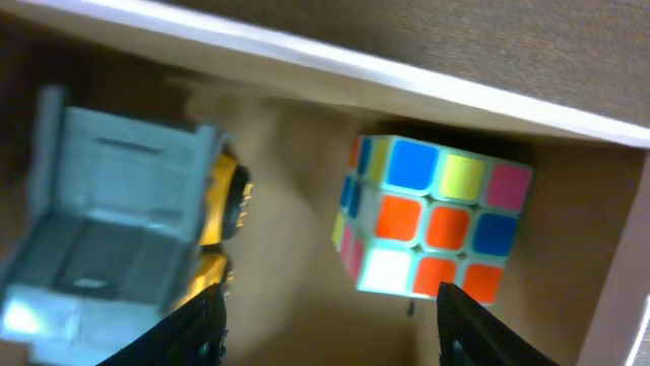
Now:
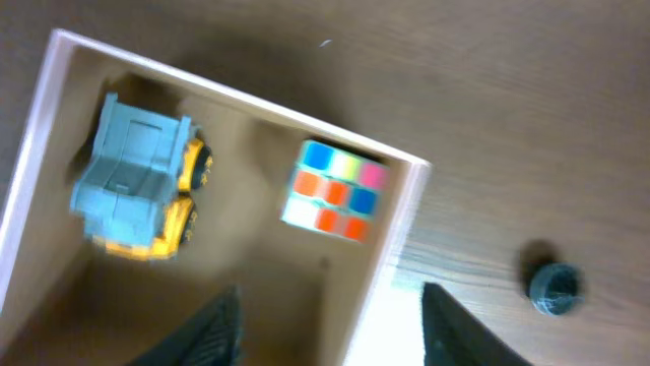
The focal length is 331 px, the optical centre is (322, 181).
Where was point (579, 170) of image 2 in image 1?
out of view
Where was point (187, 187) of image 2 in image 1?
[216, 238]
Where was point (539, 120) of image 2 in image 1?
out of view
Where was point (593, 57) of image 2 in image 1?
out of view
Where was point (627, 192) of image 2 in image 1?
out of view
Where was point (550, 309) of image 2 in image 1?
out of view
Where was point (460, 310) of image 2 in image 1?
on the gripper
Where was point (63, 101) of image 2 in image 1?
out of view
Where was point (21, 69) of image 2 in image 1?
out of view
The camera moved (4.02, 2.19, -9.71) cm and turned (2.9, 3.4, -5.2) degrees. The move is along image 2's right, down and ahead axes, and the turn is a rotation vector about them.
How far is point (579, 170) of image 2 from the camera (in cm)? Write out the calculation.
Same point in image 1: out of view, so can't triangulate
Depth by eye: about 32.2 cm
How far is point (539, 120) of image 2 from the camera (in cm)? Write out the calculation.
Same point in image 1: out of view, so can't triangulate
Depth by eye: about 30.9 cm
